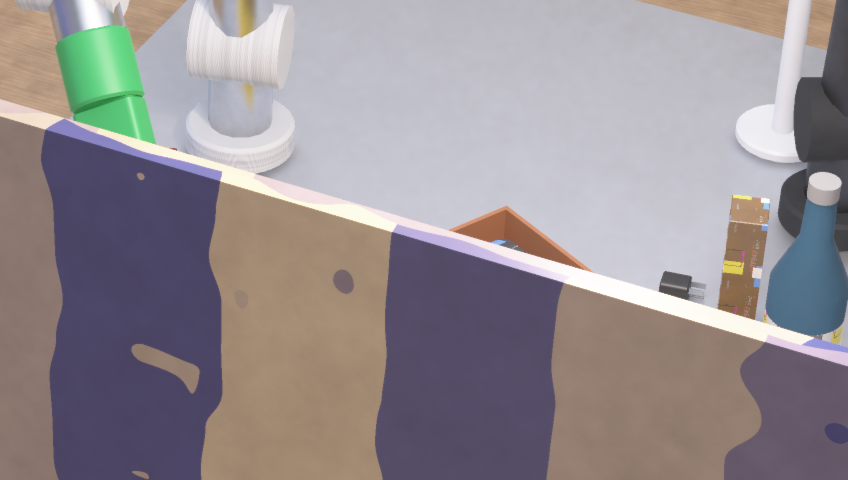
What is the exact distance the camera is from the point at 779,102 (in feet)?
10.598

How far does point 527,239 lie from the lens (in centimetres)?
299.0

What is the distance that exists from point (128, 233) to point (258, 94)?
95.7 cm

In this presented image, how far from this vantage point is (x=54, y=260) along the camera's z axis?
2238 millimetres

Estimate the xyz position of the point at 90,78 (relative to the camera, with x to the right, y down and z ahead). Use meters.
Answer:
(-0.322, -0.156, 2.797)

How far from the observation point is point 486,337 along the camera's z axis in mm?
2100

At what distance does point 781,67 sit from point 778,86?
0.084ft

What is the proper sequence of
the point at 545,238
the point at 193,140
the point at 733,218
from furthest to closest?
the point at 193,140
the point at 545,238
the point at 733,218

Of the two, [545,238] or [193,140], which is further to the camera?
[193,140]

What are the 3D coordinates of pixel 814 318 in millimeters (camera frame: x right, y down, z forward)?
(367, 74, 2719)

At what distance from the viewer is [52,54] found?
4.851m

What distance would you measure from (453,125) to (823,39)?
187.3cm

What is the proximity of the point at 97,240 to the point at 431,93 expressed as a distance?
1145 millimetres

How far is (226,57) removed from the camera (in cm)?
308.8

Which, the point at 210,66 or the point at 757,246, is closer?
the point at 757,246

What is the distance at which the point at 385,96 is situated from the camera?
3.302 m

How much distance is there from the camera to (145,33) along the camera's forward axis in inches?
193.59
